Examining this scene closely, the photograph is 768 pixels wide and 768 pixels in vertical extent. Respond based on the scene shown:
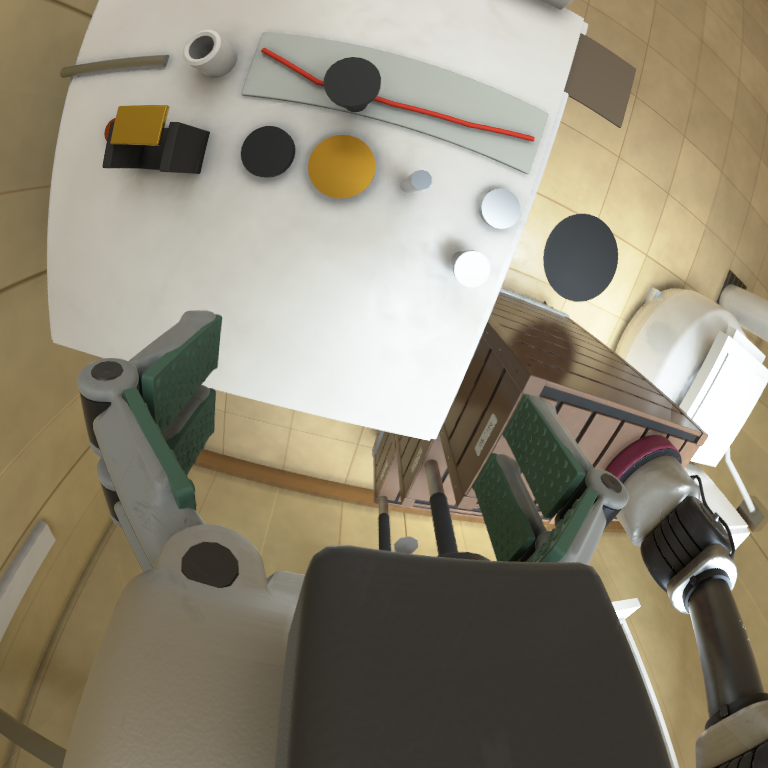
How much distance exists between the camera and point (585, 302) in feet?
4.229

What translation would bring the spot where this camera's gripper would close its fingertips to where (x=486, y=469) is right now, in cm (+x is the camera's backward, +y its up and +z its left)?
(-1.1, -2.5, -5.0)

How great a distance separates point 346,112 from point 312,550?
1428 mm

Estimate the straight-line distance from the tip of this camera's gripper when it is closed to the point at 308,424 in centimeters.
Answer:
143.3

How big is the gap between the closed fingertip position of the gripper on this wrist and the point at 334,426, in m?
1.421

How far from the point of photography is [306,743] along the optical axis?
1.4cm

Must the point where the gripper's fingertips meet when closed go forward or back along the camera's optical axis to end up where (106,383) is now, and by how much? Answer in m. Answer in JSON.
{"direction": "back", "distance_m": 0.070}

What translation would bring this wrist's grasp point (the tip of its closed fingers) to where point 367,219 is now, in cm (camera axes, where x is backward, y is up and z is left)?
(-22.3, 18.4, 1.0)

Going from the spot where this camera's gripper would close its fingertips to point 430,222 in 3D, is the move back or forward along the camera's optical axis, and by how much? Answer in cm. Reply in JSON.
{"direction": "forward", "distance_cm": 22.6}

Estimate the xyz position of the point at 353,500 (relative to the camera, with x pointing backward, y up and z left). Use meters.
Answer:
(-1.628, -0.537, 0.141)

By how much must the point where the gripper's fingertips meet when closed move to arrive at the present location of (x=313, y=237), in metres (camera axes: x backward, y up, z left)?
(-0.230, 0.167, 0.068)

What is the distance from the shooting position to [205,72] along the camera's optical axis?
0.246 m

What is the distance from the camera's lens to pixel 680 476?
1.456 ft

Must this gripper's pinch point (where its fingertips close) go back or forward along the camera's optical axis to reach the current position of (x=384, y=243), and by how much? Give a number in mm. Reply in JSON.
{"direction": "forward", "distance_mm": 236}

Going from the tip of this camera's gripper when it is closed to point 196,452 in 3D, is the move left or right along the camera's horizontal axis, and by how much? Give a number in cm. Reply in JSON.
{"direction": "left", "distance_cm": 6.0}

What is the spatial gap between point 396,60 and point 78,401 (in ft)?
3.721

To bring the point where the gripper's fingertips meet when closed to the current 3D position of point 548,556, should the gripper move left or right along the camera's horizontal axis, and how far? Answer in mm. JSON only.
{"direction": "right", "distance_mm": 43}

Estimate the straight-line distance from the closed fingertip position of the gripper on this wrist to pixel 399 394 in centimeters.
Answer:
32.7

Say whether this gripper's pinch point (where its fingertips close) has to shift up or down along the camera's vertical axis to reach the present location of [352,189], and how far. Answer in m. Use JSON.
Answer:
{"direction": "up", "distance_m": 0.206}

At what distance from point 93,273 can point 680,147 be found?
191.5 cm
